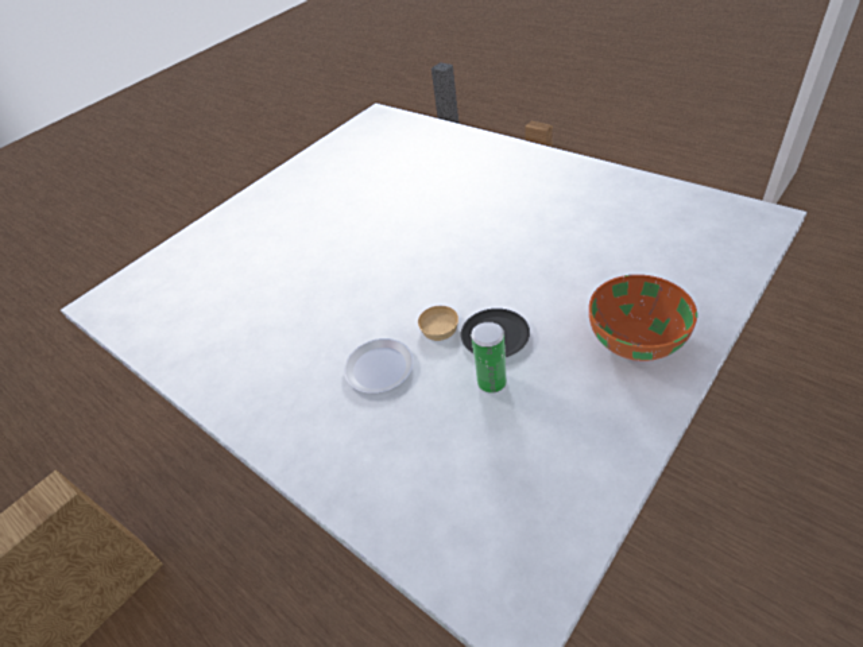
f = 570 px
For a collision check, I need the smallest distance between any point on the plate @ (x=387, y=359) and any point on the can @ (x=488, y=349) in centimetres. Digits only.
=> 12.3
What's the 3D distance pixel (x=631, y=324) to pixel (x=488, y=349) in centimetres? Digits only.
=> 32.7
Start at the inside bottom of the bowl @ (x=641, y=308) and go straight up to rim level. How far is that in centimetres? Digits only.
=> 7.9
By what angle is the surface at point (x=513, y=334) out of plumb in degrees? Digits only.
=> 89
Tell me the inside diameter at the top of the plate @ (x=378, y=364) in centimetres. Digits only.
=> 12.7
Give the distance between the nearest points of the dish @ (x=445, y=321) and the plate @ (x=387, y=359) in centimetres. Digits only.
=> 4.1
